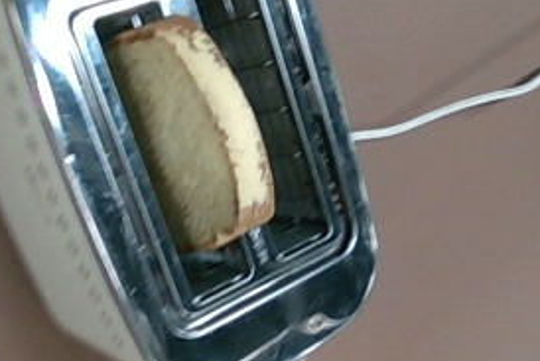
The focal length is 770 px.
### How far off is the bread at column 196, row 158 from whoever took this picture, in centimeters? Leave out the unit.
33.9

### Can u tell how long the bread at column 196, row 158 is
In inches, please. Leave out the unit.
3.9

